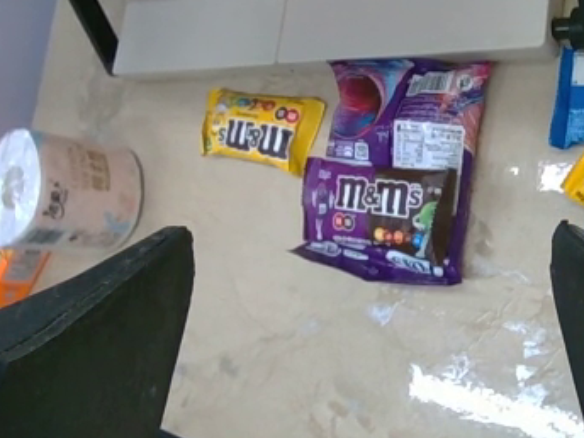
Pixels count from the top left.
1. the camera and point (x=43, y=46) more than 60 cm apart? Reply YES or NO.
YES
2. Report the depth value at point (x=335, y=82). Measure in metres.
Roughly 0.531 m.
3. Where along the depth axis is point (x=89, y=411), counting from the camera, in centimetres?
It's 10.2 cm away.
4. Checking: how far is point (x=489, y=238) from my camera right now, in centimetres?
Roughly 43.0 cm from the viewpoint.
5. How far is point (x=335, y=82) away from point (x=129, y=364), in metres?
That's roughly 0.439 m.
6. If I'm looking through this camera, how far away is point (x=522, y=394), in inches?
Roughly 16.0 in from the viewpoint.
